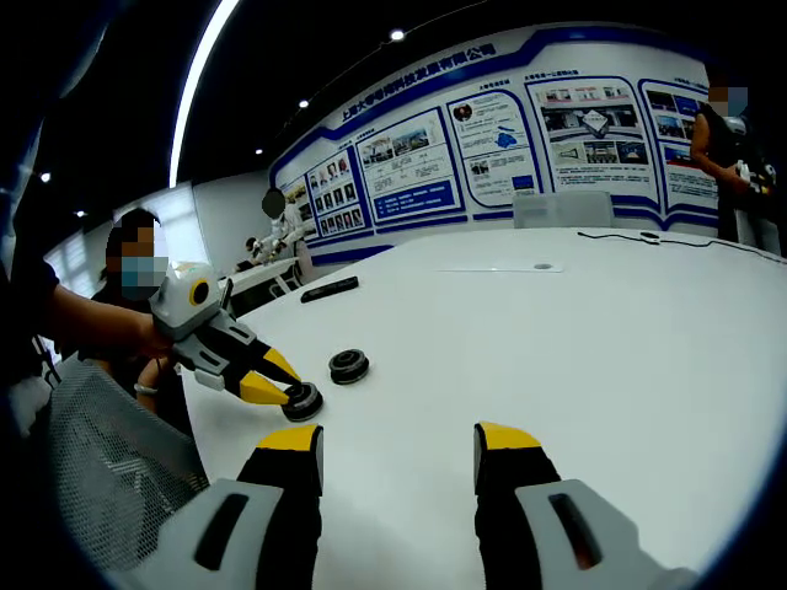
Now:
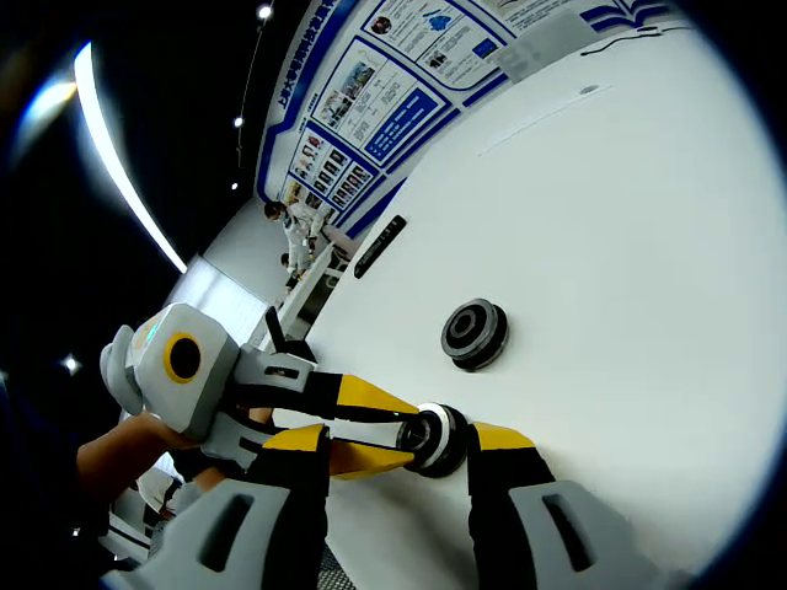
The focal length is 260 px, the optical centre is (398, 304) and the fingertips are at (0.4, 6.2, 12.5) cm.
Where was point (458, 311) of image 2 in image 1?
[348, 350]
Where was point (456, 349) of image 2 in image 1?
[334, 366]
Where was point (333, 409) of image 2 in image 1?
[259, 360]
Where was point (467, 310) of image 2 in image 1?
[352, 352]
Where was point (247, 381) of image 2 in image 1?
[216, 327]
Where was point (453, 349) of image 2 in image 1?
[333, 365]
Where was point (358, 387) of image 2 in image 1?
[276, 356]
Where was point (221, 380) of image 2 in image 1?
[204, 318]
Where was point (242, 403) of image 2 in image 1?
[205, 337]
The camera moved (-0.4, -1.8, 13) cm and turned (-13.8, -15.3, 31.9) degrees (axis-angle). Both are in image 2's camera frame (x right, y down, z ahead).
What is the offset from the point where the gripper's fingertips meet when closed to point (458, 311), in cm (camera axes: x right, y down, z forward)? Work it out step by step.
Match in image 1: (348, 350)
Lens distortion: small
Corrected for the turn = (348, 350) rotated by (13.8, 15.3, -31.9) degrees = (429, 290)
Disparity in x = 429 - 458 = -29 px
Pixels from centre = 429 - 398 = 31 px
Depth = (focal length * move right - pixels from centre * move ahead) / disparity = (260 * (-0.4) - 31 * 13) / (-29) = (-104 - 403) / (-29) = -507 / (-29) = 17.5 cm
Right of the camera = (x - centre x) * depth / focal length = (458 - 398) * 17.5 / 260 = 4.0 cm
Down from the camera = (y - centre y) * depth / focal length = (311 - 304) * 17.5 / 260 = 0.5 cm
From the fingertips = (right, down, depth) - fingertips = (4.0, 0.5, 17.5) - (0.4, 6.2, 12.5) = (3.6, -5.7, 5.0) cm
Between the fingers? no
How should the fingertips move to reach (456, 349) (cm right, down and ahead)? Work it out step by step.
Match in image 1: (334, 366)
Lens distortion: too large to triangulate
Depth ~ 15.1 cm
Right of the camera ~ 3.5 cm
Down from the camera ~ 2.7 cm
From the fingertips = (right, down, depth) - fingertips = (3.5, 2.7, 15.1) - (0.4, 6.2, 12.5) = (3.1, -3.5, 2.6) cm
Between the fingers? no
